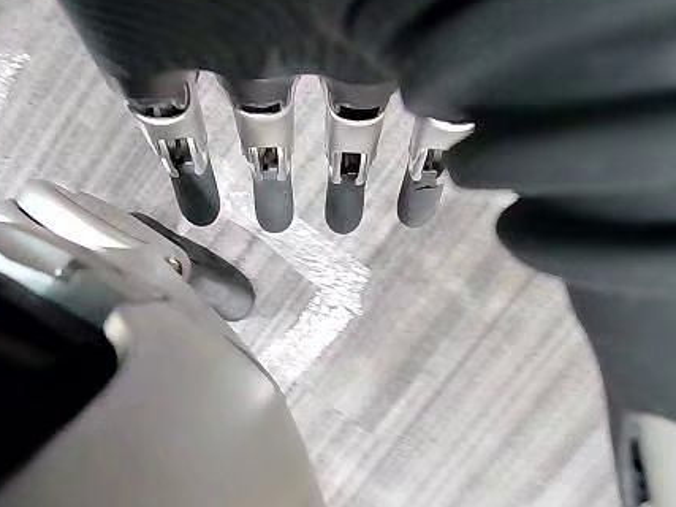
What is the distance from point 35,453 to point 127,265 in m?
0.108

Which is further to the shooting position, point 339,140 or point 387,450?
point 387,450

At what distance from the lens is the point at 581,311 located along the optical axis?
68 mm

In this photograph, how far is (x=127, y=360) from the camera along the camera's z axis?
11.5 centimetres

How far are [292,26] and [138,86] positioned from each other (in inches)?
1.98

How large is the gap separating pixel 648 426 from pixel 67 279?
0.145 m

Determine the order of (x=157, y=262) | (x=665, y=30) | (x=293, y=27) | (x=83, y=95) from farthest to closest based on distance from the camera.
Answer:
1. (x=83, y=95)
2. (x=157, y=262)
3. (x=293, y=27)
4. (x=665, y=30)

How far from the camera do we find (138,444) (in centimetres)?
9.9

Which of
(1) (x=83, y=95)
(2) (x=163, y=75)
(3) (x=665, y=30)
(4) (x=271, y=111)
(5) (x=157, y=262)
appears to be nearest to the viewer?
(3) (x=665, y=30)

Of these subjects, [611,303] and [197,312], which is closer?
[611,303]

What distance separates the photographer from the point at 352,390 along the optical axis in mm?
619

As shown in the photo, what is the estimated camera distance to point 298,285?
600mm

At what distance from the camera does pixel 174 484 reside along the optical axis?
9.9 centimetres

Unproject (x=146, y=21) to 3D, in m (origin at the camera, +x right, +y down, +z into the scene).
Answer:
(-0.032, -0.039, 0.084)

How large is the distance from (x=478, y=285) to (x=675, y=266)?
23.56 inches

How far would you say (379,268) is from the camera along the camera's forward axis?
612mm

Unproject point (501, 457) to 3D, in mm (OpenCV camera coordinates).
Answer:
(235, 292, 658)

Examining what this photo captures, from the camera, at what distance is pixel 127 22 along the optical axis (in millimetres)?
85

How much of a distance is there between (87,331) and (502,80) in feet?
0.399

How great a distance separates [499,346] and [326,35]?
2.062 feet

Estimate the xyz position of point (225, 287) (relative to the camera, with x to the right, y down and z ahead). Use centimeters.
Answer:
(-13.1, 4.2, 55.2)

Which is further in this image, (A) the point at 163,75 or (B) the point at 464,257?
(B) the point at 464,257

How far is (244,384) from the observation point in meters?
0.136
